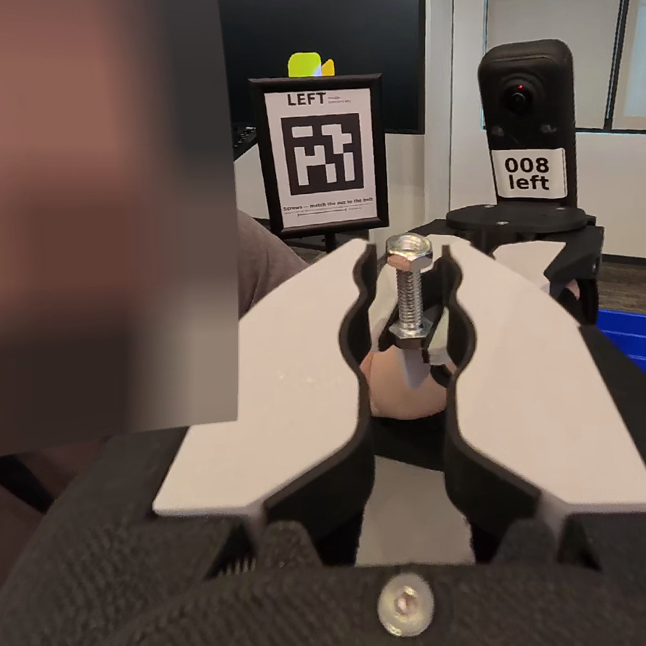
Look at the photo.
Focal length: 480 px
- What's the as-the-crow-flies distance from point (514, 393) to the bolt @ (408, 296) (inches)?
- 2.9 inches
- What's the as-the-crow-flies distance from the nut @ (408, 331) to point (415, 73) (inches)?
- 54.6 inches
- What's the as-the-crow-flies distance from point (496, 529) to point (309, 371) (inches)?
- 1.6 inches
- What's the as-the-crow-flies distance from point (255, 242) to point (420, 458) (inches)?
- 10.5 inches
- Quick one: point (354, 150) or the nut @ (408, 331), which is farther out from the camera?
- point (354, 150)
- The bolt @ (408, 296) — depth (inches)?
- 5.8 inches
